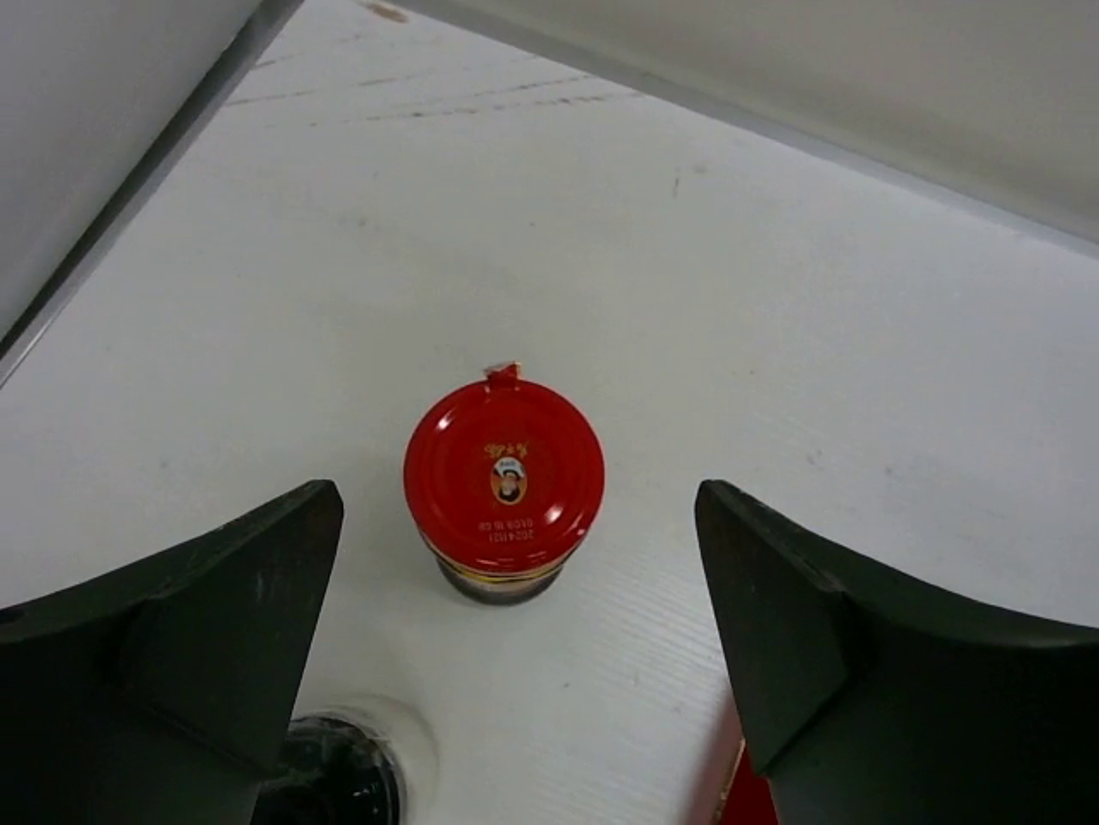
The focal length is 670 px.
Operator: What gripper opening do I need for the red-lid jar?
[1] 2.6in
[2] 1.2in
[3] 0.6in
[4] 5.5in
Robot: [1] 2.6in
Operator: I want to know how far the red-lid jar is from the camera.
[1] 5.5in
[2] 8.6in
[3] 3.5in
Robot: [2] 8.6in
